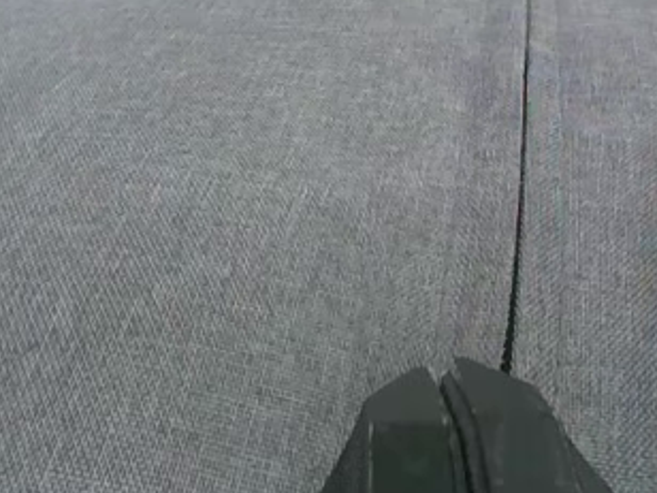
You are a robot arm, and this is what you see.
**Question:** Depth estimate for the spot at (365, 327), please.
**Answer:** 10.5 cm

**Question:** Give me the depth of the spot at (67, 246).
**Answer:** 12.1 cm

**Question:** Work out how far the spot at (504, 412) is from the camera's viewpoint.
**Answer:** 7.7 cm

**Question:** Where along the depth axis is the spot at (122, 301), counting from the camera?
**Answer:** 11.2 cm

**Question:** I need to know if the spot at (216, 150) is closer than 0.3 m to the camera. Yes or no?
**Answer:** yes

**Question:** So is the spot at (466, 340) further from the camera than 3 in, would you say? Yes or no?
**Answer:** yes

